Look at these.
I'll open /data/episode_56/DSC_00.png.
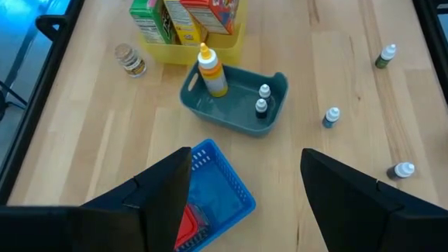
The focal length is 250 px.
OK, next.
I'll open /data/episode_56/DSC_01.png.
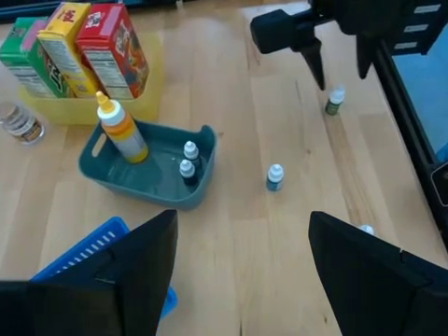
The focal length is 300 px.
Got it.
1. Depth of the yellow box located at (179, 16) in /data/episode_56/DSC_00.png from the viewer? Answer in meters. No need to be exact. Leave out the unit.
0.42
